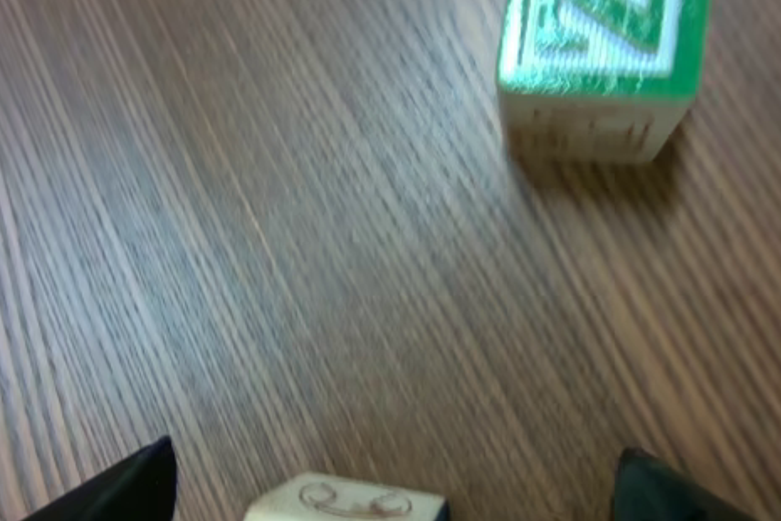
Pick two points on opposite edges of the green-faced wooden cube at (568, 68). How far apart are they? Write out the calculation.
True size ~ 3.0 cm
Endpoints: (497, 68), (701, 68)
Apparent size = 701 - 497 = 204 px
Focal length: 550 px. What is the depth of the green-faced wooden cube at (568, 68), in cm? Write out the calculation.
Depth = focal length * true size / apparent size = 550 * 3.0 / 204 = 8.1 cm
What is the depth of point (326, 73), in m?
0.129
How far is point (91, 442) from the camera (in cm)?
13.4
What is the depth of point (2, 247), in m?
0.148
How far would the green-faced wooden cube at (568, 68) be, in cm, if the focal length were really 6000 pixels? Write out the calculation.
Depth = focal length * true size / apparent size = 6000 * 3.0 / 204 = 88.2 cm
